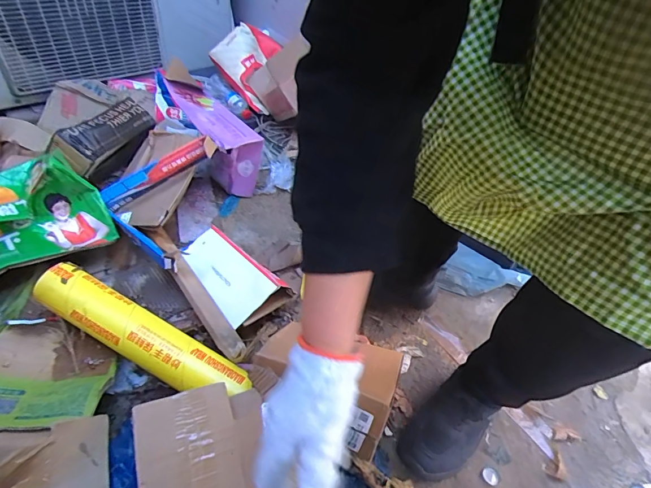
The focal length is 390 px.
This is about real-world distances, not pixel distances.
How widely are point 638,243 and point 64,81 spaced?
5.188 feet

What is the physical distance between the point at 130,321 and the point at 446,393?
55.8cm

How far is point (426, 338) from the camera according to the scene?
85.3 cm

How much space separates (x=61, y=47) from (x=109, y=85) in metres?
0.176

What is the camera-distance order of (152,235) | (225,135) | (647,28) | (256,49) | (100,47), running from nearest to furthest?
(647,28), (152,235), (225,135), (100,47), (256,49)

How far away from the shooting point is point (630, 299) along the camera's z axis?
1.186 feet

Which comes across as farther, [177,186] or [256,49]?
[256,49]

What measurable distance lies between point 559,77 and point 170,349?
2.142 ft

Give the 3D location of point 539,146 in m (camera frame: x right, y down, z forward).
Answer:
(0.225, -0.103, 0.409)

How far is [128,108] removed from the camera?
101.6cm

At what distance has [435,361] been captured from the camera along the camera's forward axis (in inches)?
31.97

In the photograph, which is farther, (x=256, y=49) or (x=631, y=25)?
(x=256, y=49)

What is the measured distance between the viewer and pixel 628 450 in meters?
0.714

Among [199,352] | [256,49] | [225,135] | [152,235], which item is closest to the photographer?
[199,352]

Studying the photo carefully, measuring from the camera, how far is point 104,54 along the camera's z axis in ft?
4.459

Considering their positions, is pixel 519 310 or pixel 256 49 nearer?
pixel 519 310

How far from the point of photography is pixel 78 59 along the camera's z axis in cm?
129.9

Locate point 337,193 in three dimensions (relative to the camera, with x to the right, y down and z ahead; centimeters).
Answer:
(1.0, -4.1, 31.3)

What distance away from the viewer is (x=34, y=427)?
509 mm

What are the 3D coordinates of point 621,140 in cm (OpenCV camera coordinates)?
(25.7, -9.0, 33.7)

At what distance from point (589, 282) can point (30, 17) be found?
149.6 cm

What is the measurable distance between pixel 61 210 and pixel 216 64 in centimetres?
94.2

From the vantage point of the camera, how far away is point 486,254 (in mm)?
1033
